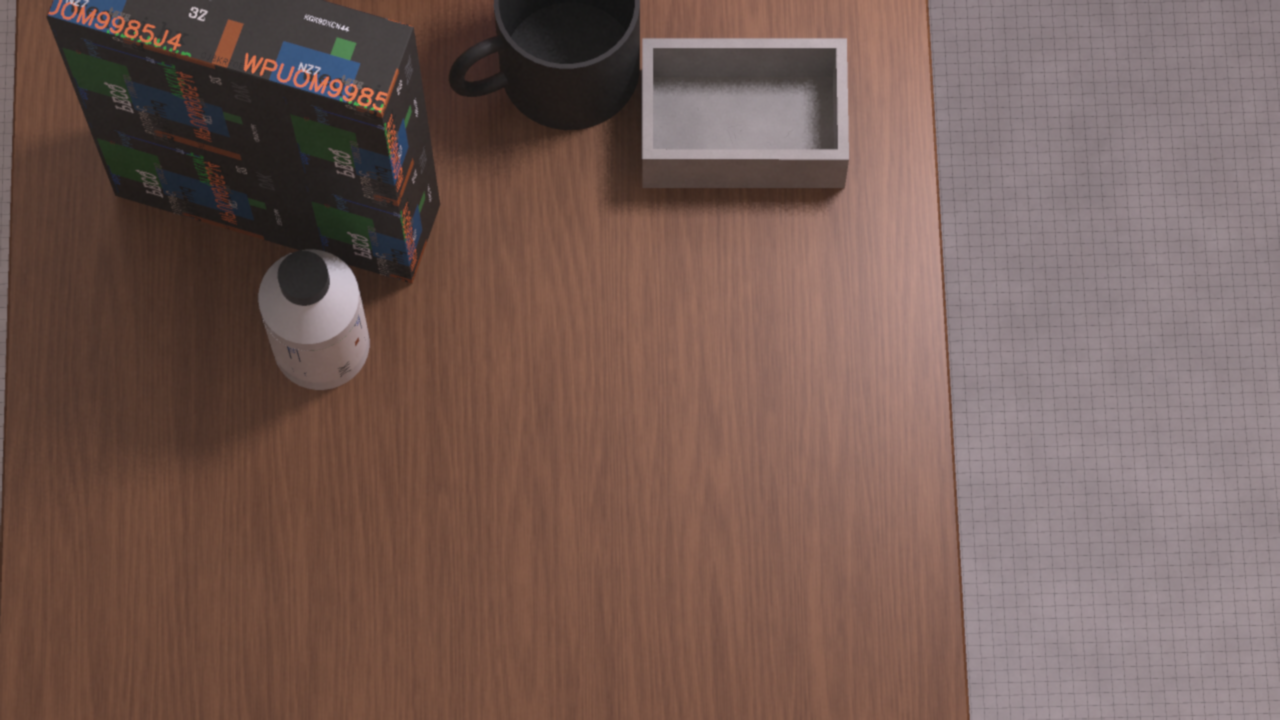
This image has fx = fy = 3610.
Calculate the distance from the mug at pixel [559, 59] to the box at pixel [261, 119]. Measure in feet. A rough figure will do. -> 1 ft
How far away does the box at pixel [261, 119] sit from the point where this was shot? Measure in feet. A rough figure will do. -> 7 ft
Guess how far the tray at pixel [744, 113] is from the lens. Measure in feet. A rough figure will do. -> 8 ft
